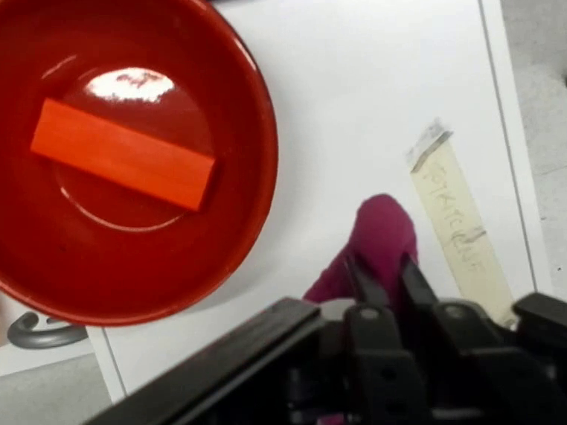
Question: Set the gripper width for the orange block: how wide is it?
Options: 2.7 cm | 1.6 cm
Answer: 2.7 cm

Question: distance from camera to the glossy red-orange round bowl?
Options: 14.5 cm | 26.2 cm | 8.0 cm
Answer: 26.2 cm

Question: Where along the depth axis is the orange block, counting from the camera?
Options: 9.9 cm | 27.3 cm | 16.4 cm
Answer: 27.3 cm

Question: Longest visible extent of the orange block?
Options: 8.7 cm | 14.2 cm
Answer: 8.7 cm

